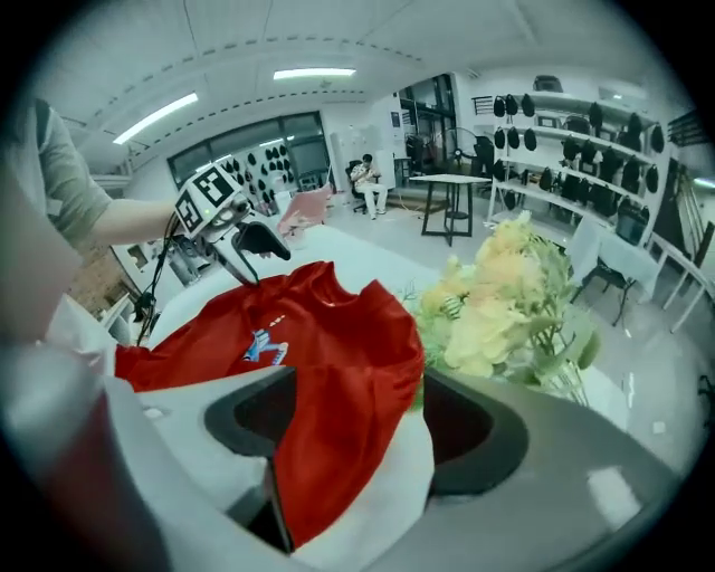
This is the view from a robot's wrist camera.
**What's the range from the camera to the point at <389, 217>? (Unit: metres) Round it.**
2.94 metres.

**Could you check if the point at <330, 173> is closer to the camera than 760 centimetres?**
Yes.

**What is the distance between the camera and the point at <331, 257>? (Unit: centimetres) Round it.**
36 centimetres.

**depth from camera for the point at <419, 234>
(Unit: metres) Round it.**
2.20 metres.

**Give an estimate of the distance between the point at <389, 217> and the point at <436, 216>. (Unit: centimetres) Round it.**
83 centimetres.

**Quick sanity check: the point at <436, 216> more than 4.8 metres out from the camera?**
No.

